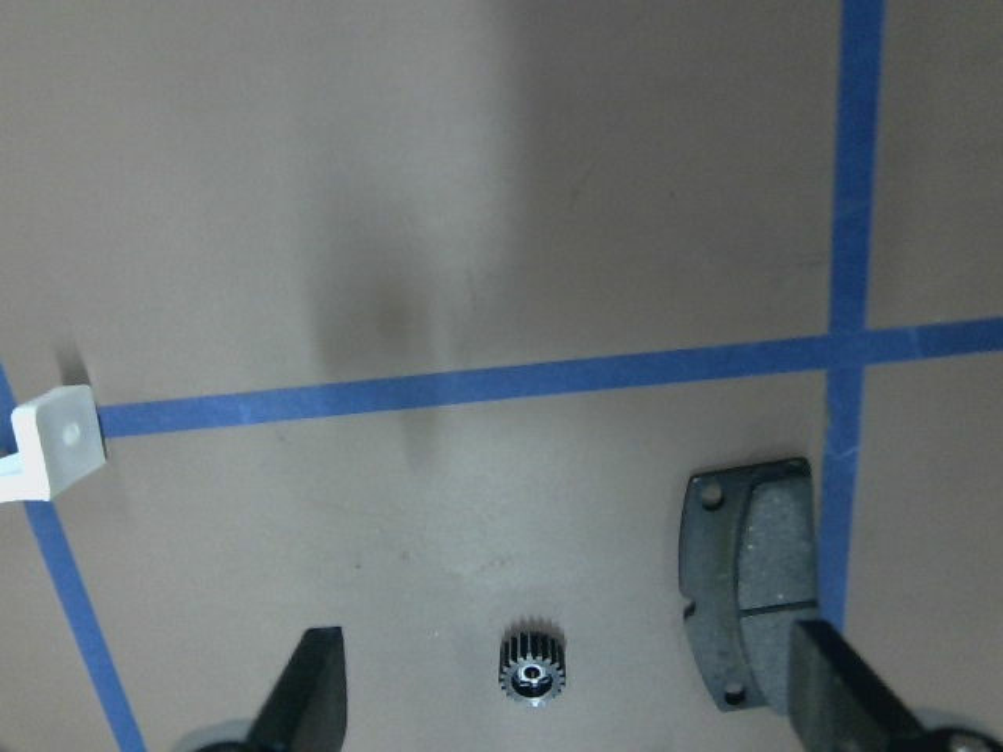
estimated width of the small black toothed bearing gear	21 mm.
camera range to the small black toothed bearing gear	234 mm.
